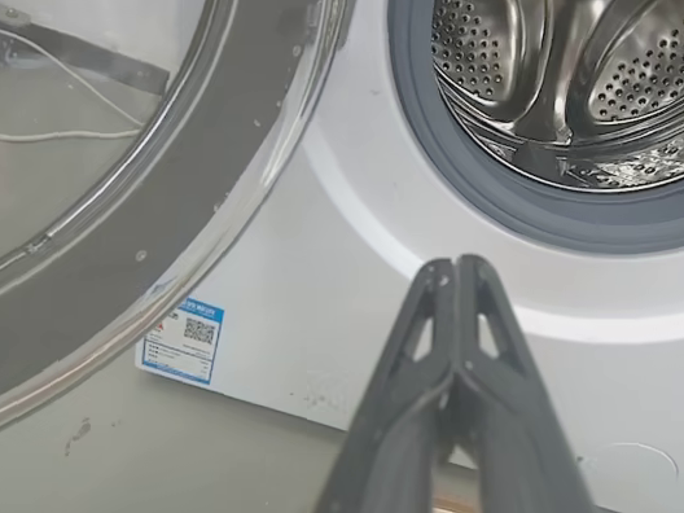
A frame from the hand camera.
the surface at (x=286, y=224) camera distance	52.9 cm
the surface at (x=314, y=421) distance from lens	70.0 cm
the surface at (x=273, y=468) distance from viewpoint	65.5 cm
